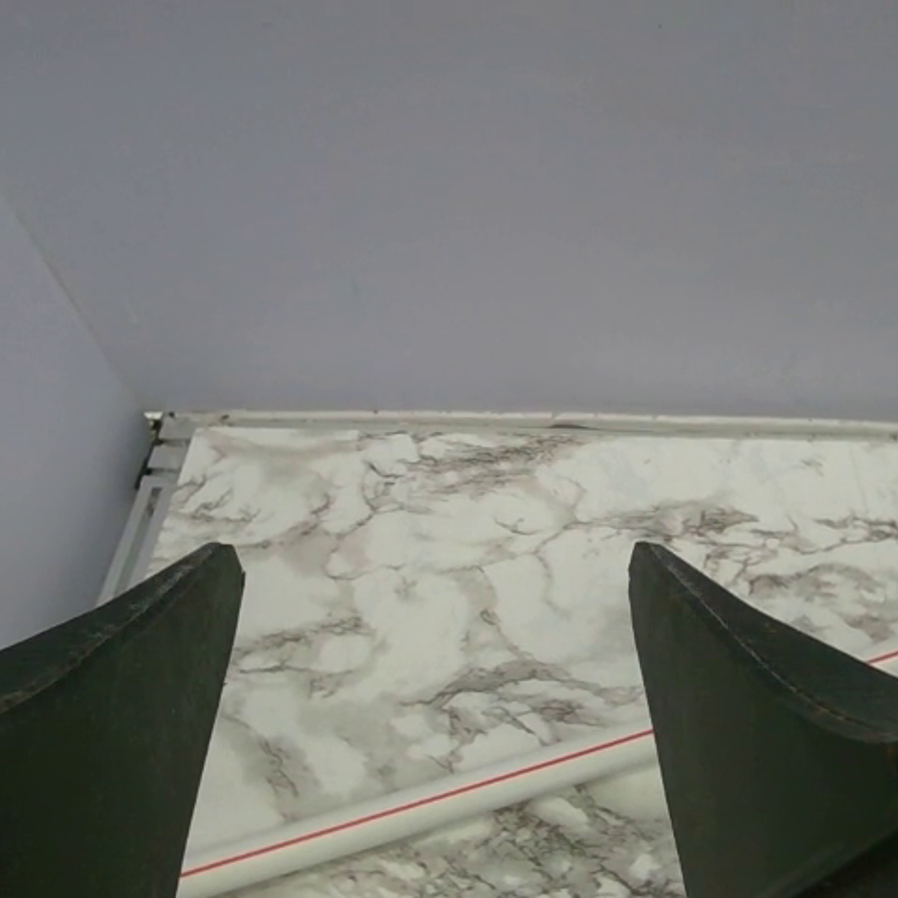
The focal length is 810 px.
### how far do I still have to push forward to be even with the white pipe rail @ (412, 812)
about 6.0 cm

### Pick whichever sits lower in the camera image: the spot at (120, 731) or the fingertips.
the spot at (120, 731)

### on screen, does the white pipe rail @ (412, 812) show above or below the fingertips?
below

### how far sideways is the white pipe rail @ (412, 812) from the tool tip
left by 2.6 cm

